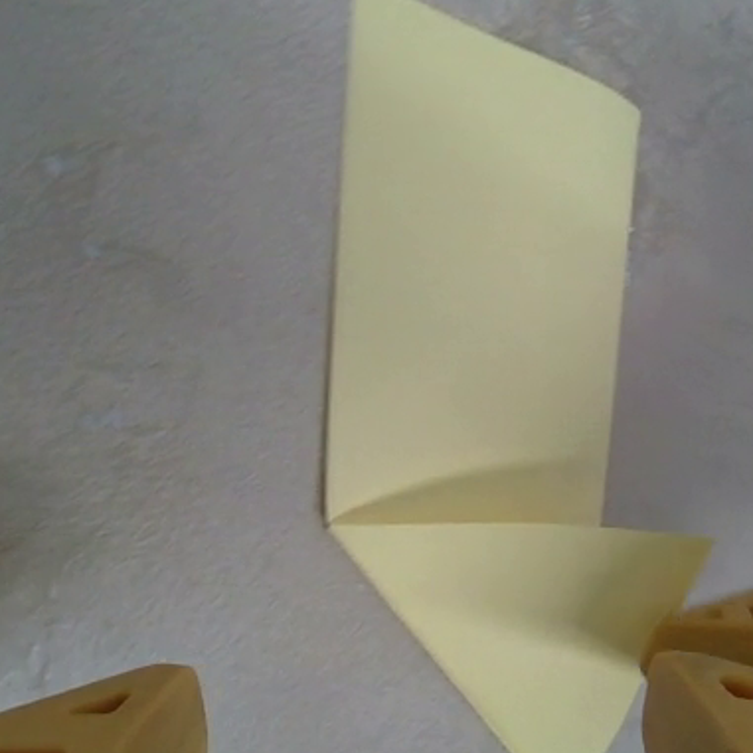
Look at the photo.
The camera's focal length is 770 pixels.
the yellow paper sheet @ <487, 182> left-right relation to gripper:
right
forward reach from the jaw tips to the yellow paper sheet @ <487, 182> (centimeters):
10.3
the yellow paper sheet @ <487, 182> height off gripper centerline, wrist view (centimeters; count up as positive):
4.3
